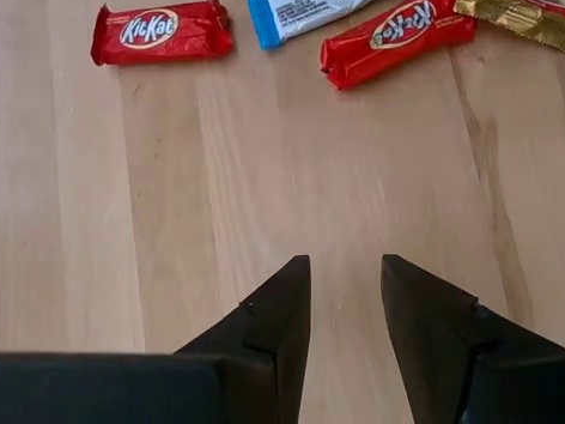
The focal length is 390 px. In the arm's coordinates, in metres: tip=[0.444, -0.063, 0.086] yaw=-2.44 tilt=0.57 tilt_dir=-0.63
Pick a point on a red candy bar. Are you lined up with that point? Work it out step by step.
Red candy bar: at (176, 32)
Where the gripper would land: (357, 284)
Error right in the picture ≈ -0.095 m
Error up in the picture ≈ 0.138 m
Picture right, in the arm's axes = (cos(yaw), sin(yaw)) = (cos(-2.44), sin(-2.44)) = (-0.764, -0.645)
Picture up, in the arm's axes = (-sin(yaw), cos(yaw)) = (0.645, -0.764)
Move = error right × picture right + error up × picture up = -0.095 × (-0.764, -0.645) + 0.138 × (0.645, -0.764) = (0.162, -0.044) m
New position = tip + move = (0.444, -0.063) + (0.162, -0.044) = (0.606, -0.107) m
Distance to move = √(0.162² + (-0.044)²) = 0.168 m
Lined up (within 0.02 m)? 0.168 ≥ 0.02, so no
